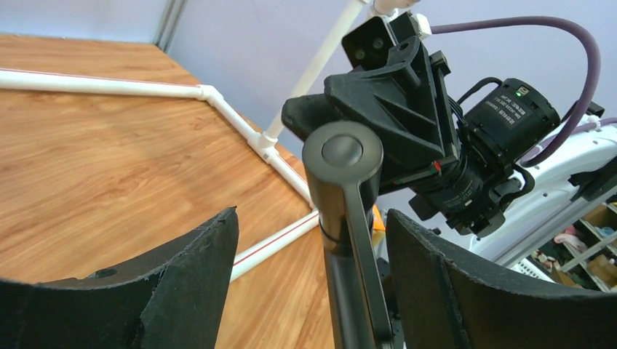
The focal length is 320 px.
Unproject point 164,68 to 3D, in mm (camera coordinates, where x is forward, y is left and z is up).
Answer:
(717, 345, 250)

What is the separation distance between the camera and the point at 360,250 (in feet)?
0.317

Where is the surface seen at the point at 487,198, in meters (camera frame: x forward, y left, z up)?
(0.287, -0.159, -0.019)

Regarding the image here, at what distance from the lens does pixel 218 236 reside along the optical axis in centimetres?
11.5

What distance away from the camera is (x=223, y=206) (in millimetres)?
490

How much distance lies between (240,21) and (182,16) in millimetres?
166

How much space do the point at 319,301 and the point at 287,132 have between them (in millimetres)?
460

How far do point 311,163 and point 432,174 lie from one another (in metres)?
0.105

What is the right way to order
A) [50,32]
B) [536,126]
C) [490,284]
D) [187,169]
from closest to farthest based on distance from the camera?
1. [490,284]
2. [536,126]
3. [187,169]
4. [50,32]

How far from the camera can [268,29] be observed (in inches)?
29.36

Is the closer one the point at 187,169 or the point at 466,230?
the point at 466,230

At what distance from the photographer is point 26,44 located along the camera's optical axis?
19.96 inches

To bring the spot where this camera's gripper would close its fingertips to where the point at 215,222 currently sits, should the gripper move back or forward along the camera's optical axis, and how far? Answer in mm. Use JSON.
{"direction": "back", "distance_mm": 29}

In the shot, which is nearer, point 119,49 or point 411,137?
point 411,137

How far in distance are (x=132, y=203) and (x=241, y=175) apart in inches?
8.32

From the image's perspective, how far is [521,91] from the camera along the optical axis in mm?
243

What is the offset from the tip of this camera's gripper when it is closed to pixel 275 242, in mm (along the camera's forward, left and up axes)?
(330, 58, -82)

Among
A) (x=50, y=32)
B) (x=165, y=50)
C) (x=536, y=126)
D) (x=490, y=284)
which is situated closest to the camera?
(x=490, y=284)

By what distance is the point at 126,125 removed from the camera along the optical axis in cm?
50.1

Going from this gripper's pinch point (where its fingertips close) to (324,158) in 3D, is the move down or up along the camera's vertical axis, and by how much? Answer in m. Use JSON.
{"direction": "up", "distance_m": 0.025}

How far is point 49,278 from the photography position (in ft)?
0.934

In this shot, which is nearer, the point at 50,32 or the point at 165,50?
the point at 50,32

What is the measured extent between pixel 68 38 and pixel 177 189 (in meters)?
0.410

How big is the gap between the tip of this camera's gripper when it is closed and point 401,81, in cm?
10.6

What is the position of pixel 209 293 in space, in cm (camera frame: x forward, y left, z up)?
(10.5, 3.5, -3.9)

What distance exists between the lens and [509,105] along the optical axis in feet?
0.802

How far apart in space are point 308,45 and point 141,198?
51.0 centimetres
